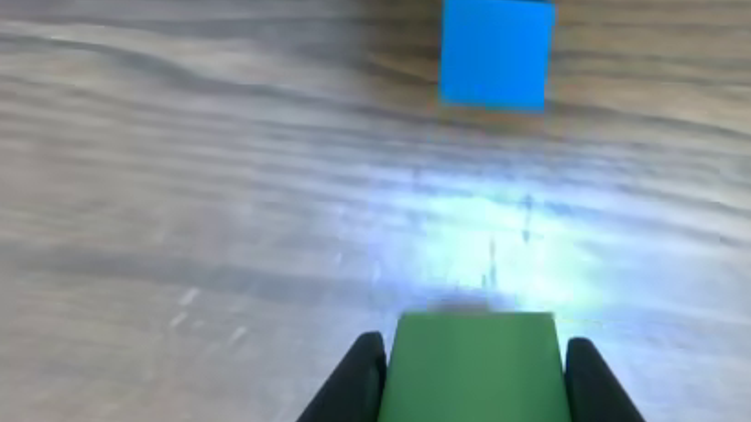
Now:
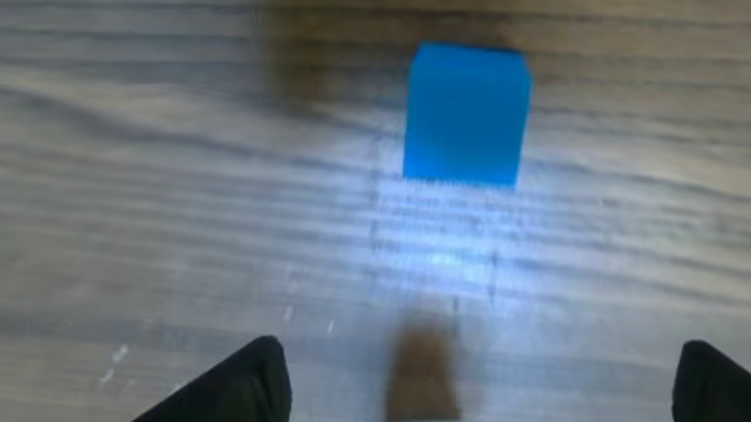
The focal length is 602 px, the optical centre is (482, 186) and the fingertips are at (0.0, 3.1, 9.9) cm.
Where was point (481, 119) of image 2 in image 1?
[509, 44]
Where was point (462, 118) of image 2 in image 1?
[492, 44]
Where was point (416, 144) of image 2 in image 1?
[452, 73]
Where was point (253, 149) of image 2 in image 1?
[313, 98]
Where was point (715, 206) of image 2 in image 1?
[740, 147]
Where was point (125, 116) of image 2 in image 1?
[205, 70]
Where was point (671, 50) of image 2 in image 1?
out of view
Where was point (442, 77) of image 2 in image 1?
[474, 17]
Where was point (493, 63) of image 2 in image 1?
[521, 6]
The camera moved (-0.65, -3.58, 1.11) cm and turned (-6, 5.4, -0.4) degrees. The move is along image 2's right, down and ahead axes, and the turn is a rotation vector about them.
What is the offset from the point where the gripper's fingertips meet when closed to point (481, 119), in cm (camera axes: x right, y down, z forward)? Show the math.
Same point in image 1: (509, 44)
Lens distortion: small
With the camera's turn undone = (509, 44) rotated by (6, -5.4, 0.4) degrees = (453, -25)
Parallax in y = -25 - 119 = -144 px
Pixels from centre = -25 - 186 = -211 px
Depth = (focal length * move down - pixels from centre * move ahead) / parallax = (602 * (-3.58) - (-211) * 1.11) / (-144) = (-2155.16 - (-234.21)) / (-144) = -1920.95 / (-144) = 13.3 cm
Right of the camera = (x - centre x) * depth / focal length = (481 - 482) * 13.3 / 602 = 0.0 cm
Down from the camera = (y - centre y) * depth / focal length = (119 - 186) * 13.3 / 602 = -1.5 cm
From the fingertips = (right, down, depth) - fingertips = (0.0, -1.5, 13.3) - (0.0, 3.1, 9.9) = (0.0, -4.6, 3.4) cm
Between the fingers? no
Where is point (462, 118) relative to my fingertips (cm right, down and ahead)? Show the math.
Same point in image 1: (492, 44)
Lens distortion: small
With the camera's turn undone = (492, 44) rotated by (6, -5.4, 0.4) degrees = (436, -25)
Parallax in y = -25 - 118 = -143 px
Pixels from centre = -25 - 186 = -211 px
Depth = (focal length * move down - pixels from centre * move ahead) / parallax = (602 * (-3.58) - (-211) * 1.11) / (-143) = (-2155.16 - (-234.21)) / (-143) = -1920.95 / (-143) = 13.4 cm
Right of the camera = (x - centre x) * depth / focal length = (462 - 482) * 13.4 / 602 = -0.4 cm
Down from the camera = (y - centre y) * depth / focal length = (118 - 186) * 13.4 / 602 = -1.5 cm
From the fingertips = (right, down, depth) - fingertips = (-0.4, -1.5, 13.4) - (0.0, 3.1, 9.9) = (-0.4, -4.6, 3.5) cm
Between the fingers? no
